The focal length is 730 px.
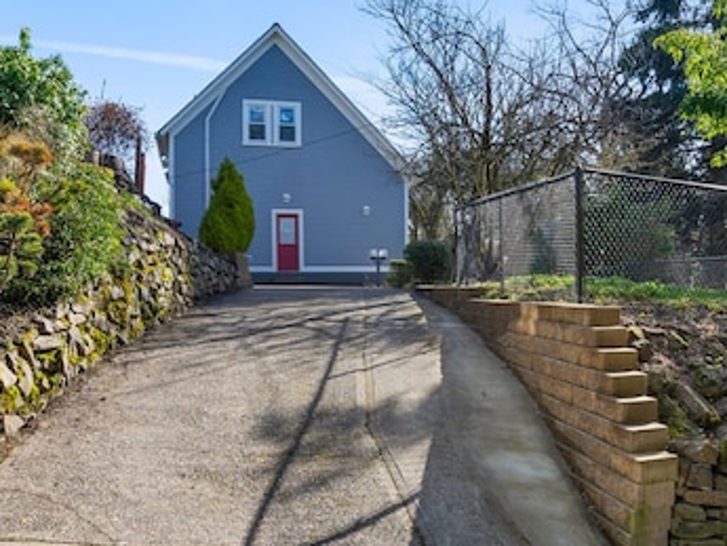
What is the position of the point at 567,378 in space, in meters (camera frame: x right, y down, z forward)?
(1.51, 0.76, 5.34)

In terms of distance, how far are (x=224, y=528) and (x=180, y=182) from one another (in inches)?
614

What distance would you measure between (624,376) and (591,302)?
4.36 ft

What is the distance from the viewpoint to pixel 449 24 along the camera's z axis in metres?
14.1

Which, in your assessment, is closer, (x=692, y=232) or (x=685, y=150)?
(x=692, y=232)

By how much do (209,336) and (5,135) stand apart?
10.3 ft

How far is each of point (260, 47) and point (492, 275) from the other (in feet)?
39.0

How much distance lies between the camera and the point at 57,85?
9587 millimetres

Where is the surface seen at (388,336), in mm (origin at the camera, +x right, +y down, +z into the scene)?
(306, 686, 8326)

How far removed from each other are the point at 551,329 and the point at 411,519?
204 cm

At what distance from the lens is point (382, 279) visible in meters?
18.2

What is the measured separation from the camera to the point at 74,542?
399cm

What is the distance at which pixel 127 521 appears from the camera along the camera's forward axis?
4248mm

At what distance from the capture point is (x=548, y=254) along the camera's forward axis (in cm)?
658

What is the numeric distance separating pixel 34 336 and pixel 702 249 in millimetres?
6853

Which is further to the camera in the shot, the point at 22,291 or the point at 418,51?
the point at 418,51

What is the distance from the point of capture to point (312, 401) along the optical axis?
6.11 meters

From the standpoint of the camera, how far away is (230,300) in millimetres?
11708

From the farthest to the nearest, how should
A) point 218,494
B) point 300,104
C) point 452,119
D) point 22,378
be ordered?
1. point 300,104
2. point 452,119
3. point 22,378
4. point 218,494

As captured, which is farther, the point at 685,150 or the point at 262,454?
the point at 685,150

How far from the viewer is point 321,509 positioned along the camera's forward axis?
14.8ft

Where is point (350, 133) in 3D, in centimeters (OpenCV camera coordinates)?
(-31, -374, 1922)

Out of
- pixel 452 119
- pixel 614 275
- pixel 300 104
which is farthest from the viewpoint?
pixel 300 104
